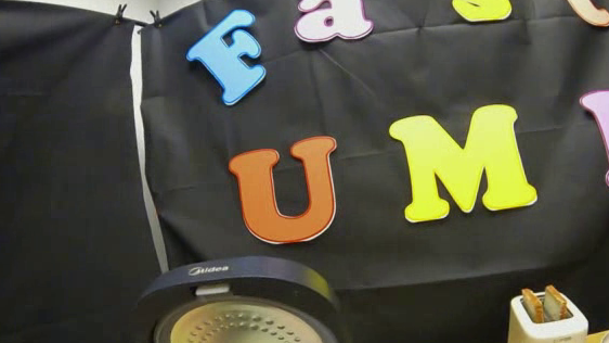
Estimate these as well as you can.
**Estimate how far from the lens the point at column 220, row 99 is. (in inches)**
Approximately 39.6 inches

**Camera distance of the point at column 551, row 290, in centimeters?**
Approximately 46.0 centimeters

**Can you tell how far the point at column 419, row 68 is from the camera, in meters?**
Approximately 0.821 meters

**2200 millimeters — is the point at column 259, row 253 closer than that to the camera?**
Yes

